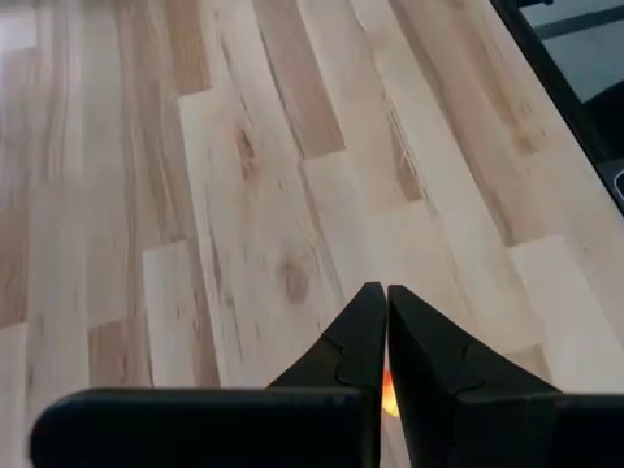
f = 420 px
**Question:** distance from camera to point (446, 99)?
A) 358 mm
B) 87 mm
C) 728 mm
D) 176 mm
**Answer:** A

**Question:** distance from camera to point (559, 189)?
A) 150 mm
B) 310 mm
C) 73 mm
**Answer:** B

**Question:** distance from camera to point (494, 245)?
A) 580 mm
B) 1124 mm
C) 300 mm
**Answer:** C

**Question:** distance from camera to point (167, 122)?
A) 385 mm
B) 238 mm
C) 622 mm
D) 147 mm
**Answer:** A

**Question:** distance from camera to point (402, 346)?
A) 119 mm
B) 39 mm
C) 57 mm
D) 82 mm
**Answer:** D

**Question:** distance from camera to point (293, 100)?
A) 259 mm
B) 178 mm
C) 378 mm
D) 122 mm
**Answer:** C

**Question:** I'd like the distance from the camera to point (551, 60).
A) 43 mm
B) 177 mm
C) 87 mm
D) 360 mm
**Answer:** D

